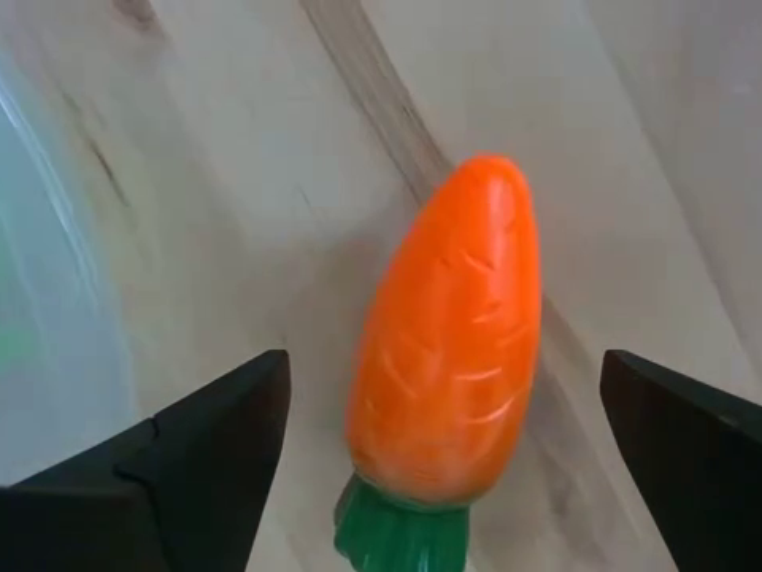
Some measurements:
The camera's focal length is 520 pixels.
Does the hand show up to the right of the green husk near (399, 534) in the frame? (yes/no) Answer: Yes
What vertical direction in the picture is the green husk from the carrot, up or down? Answer: down
